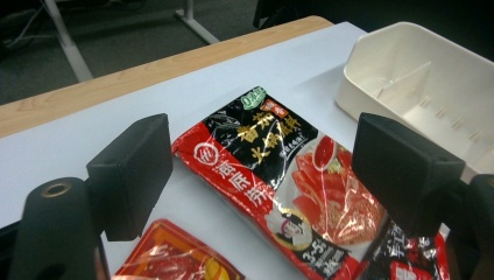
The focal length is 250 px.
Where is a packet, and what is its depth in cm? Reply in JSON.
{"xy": [275, 166], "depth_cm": 24.8}
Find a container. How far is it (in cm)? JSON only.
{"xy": [417, 81], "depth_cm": 36.1}
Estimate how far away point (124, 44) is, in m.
1.518
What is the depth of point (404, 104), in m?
0.376
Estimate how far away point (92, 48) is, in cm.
145.2
